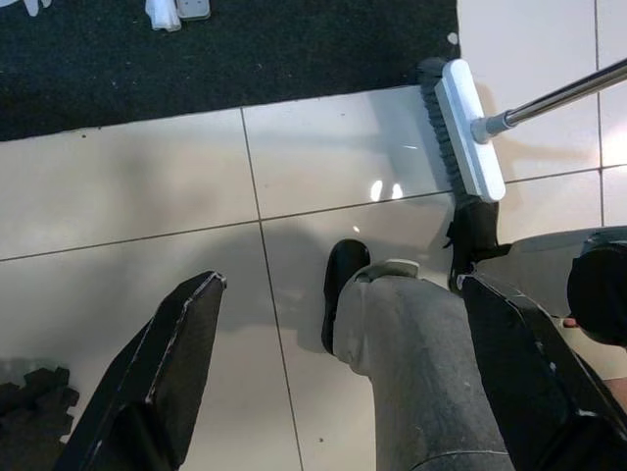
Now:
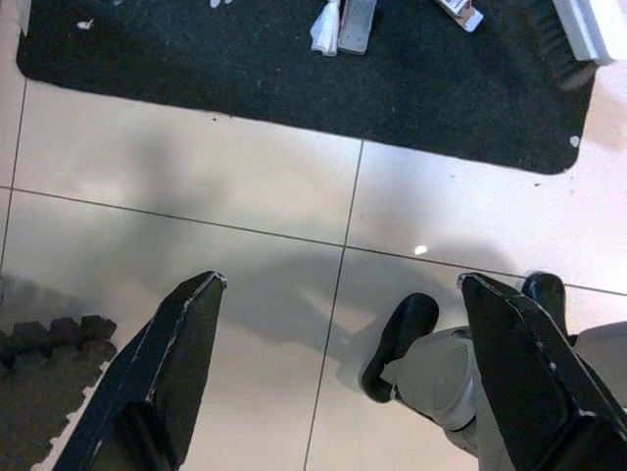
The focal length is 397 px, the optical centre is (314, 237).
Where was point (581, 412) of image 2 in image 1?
on the gripper
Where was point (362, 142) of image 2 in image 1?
[241, 110]
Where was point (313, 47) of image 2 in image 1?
[155, 26]
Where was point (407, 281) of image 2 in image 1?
[329, 233]
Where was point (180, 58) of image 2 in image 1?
[22, 83]
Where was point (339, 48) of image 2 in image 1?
[182, 19]
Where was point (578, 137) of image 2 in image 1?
[455, 33]
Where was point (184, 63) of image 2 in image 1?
[28, 87]
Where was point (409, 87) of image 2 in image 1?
[268, 38]
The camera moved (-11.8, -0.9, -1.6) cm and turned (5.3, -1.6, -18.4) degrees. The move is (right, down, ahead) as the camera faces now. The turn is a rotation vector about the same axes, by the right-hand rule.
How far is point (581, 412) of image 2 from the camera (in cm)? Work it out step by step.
Match in image 1: it moves with the camera, so can't triangulate
Depth ≈ 6.5 cm
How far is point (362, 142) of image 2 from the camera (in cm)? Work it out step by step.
Match in image 1: (241, 110)
Lens distortion: small
Without the rotation = (241, 110) rotated by (-5.3, 1.6, 18.4) degrees = (291, 135)
Parallax in x = 291 − 362 = -71 px
Pixels from centre = 291 − 314 = -23 px
Depth = (focal length × move right − pixels from centre × move ahead) / parallax = (397 × (-11.8) − (-23) × (-1.6)) / (-71) = (-4684.6 − 36.8) / (-71) = -4721.4 / (-71) = 66.5 cm
